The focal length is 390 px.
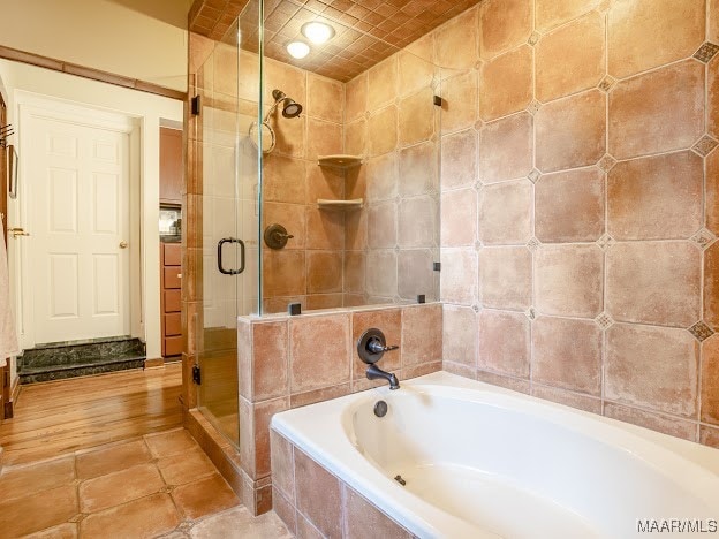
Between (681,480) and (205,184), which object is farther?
(205,184)

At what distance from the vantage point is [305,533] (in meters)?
1.25

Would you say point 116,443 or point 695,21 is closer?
point 695,21

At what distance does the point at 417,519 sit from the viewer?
0.82 metres

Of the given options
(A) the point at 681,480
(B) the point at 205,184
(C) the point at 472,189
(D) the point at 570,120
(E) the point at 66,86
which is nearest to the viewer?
(A) the point at 681,480

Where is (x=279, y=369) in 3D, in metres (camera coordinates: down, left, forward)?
(0.38, 0.30, 1.46)

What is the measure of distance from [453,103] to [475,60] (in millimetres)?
205

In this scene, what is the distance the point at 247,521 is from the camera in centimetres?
143

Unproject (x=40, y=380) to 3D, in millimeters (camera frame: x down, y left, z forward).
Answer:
(901, 2581, 3121)

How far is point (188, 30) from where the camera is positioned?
2.22 metres

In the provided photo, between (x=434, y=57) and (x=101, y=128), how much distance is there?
11.2ft

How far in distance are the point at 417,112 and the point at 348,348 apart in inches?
55.0

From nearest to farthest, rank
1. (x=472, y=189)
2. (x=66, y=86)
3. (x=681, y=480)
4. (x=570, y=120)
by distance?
1. (x=681, y=480)
2. (x=570, y=120)
3. (x=472, y=189)
4. (x=66, y=86)

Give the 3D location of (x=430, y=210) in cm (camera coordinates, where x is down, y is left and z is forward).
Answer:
(-32, -38, 208)

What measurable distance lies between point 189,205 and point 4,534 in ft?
5.20

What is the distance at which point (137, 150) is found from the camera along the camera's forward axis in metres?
3.86

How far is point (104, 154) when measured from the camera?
3.83 meters

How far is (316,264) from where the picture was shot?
8.11 ft

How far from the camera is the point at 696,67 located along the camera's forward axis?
3.86ft

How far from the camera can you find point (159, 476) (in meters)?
1.74

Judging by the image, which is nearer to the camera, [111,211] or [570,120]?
[570,120]

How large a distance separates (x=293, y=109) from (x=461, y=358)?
1757mm

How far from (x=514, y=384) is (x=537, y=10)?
1.56 m
